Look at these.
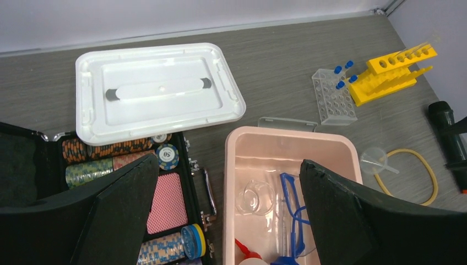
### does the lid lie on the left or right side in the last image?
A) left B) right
A

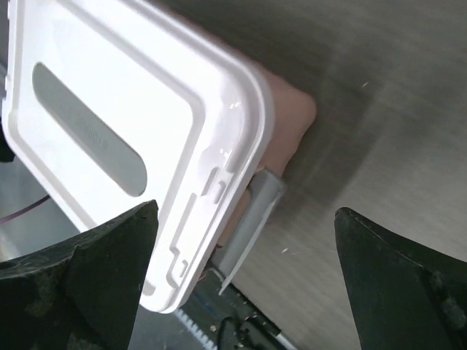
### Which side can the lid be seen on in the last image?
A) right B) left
B

